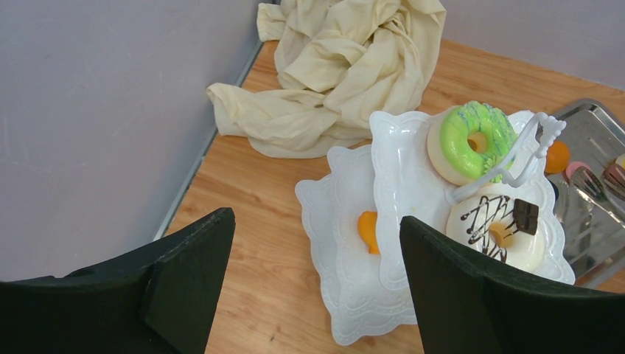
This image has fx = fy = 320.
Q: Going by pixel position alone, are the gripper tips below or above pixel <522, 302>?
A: above
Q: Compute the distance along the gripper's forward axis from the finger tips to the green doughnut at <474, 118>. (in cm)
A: 11.3
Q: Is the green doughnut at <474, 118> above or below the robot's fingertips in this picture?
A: above
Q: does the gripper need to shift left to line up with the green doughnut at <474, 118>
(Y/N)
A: N
